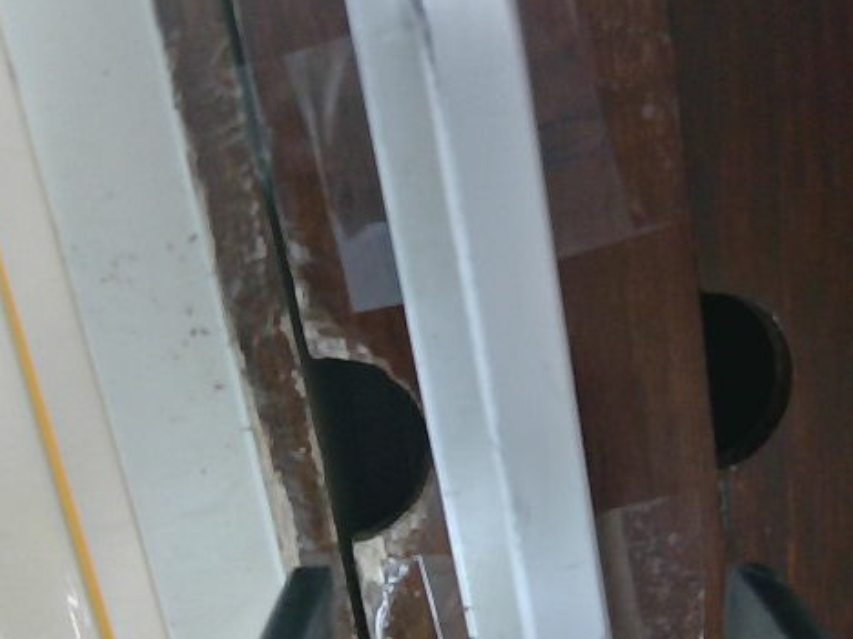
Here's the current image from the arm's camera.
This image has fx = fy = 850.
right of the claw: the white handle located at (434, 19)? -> no
